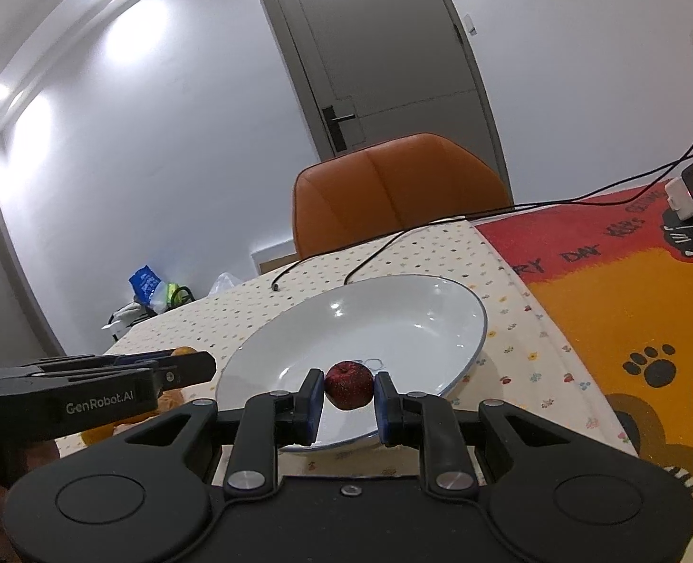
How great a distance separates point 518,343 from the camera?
238mm

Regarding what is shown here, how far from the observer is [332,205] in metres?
0.708

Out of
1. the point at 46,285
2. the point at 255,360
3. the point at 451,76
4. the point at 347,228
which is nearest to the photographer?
the point at 255,360

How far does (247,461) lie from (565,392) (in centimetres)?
19.4

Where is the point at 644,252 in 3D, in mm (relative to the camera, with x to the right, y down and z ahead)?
(322, -35, 283)

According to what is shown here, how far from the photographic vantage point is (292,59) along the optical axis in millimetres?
1510

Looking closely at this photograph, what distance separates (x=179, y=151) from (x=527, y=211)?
71.76 inches

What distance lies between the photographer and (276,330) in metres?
0.329

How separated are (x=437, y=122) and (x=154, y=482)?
5.932 feet

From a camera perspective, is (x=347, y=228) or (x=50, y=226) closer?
(x=347, y=228)

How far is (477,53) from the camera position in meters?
1.368

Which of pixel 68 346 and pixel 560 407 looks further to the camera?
pixel 68 346

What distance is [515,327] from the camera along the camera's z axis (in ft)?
0.838

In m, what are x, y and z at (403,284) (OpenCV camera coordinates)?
(0.052, 0.002, 0.323)

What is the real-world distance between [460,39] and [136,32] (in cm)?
183.7

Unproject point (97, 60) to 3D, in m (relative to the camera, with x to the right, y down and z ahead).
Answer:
(-1.585, -1.428, 1.504)

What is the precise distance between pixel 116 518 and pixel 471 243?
46.8 centimetres

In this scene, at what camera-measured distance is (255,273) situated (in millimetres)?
1952

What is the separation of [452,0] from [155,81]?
164.7cm

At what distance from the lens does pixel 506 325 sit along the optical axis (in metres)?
0.263

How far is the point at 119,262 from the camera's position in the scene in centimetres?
199.5

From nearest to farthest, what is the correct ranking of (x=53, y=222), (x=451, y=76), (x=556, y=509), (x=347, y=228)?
1. (x=556, y=509)
2. (x=347, y=228)
3. (x=451, y=76)
4. (x=53, y=222)

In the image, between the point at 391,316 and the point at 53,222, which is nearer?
the point at 391,316
